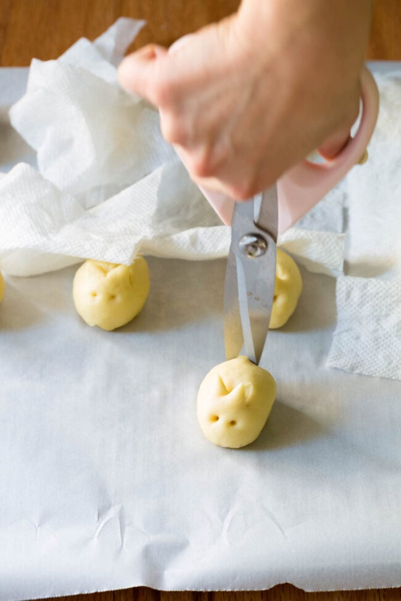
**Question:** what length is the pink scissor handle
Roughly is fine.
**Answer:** about 9cm

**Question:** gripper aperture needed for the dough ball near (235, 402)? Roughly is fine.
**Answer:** about 5cm

